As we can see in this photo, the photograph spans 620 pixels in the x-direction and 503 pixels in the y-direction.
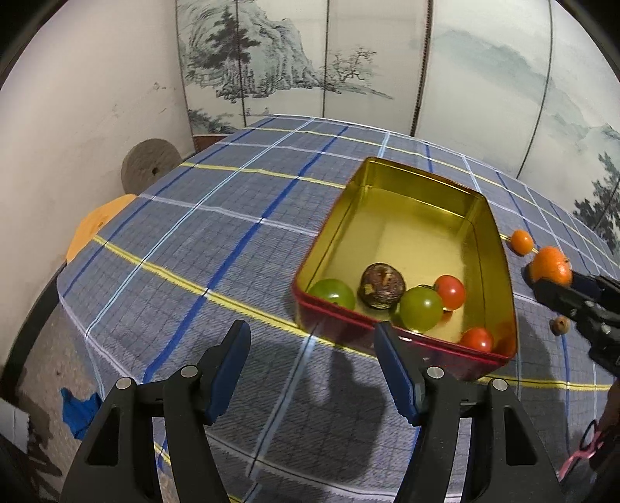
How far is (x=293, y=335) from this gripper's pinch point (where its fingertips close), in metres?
0.056

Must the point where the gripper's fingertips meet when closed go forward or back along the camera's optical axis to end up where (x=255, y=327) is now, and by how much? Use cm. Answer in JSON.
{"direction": "forward", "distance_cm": 5.2}

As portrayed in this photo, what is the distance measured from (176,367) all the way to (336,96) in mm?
1171

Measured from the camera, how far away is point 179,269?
0.718ft

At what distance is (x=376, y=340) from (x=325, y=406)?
7.4 centimetres

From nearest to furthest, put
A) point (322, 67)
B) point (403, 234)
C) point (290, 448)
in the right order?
point (290, 448)
point (403, 234)
point (322, 67)

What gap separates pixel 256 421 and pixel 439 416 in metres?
0.126

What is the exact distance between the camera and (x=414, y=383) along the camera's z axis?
0.221 feet

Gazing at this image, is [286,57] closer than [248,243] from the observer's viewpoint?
No

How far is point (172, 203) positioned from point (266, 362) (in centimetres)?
26.7

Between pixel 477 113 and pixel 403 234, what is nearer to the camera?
pixel 403 234

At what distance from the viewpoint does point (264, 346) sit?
17.2cm

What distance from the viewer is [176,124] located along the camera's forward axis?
1255 millimetres

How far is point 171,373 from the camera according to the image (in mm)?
148

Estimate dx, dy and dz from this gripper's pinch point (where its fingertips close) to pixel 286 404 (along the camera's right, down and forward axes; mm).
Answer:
(-17, 64, 12)

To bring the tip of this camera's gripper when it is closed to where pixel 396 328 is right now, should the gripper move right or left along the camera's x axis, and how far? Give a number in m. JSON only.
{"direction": "right", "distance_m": 0.051}

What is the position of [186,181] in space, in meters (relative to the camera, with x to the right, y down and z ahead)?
(-0.204, -0.132, 0.338)

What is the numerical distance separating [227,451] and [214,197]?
29.7 cm

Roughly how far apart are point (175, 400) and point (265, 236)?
20.9cm

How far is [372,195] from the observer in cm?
30.7

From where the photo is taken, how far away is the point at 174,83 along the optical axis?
3.498 ft

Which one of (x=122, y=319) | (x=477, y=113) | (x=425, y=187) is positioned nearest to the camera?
(x=122, y=319)

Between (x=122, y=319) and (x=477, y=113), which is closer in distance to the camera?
(x=122, y=319)

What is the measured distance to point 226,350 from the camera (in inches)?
3.34

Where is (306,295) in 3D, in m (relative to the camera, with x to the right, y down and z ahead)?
(-0.003, 0.021, 0.147)

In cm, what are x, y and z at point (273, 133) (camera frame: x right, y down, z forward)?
(-8.4, -29.4, 48.4)

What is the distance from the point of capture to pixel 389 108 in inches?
30.57
